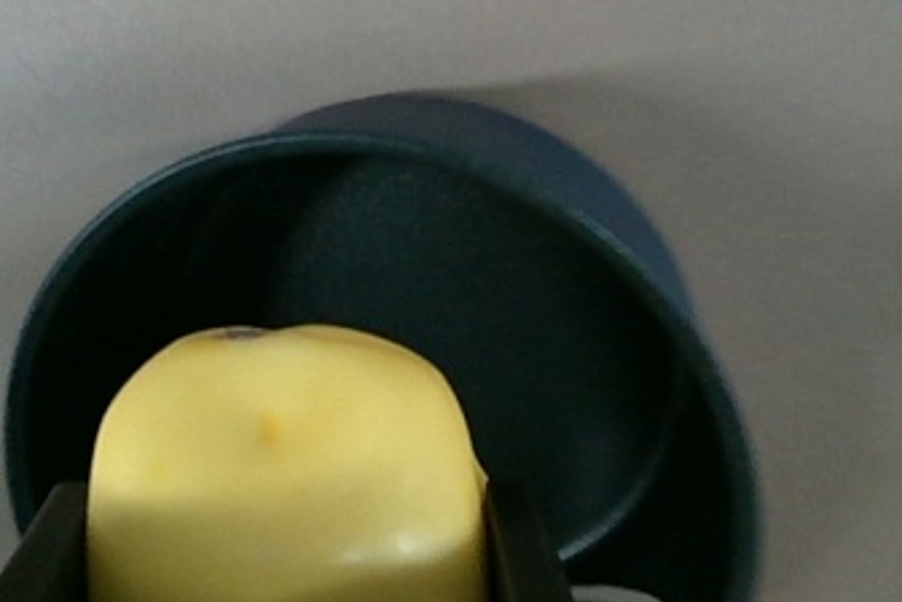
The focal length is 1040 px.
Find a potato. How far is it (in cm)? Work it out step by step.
Pixel: (285, 536)
Opposite edges: (90, 570), (484, 554)
Size in pixels = √((484 − 90)² + (570 − 554)²) = 394 px
Real size ≈ 5.4 cm
Distance from the camera = focal length × real size ÷ size in pixels = 1040 × 5.4 ÷ 394 = 14.3 cm
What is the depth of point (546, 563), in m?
0.130
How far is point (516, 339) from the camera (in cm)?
29.6
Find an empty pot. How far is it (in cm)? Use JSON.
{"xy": [387, 283], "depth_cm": 30.3}
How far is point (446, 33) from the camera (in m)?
0.285
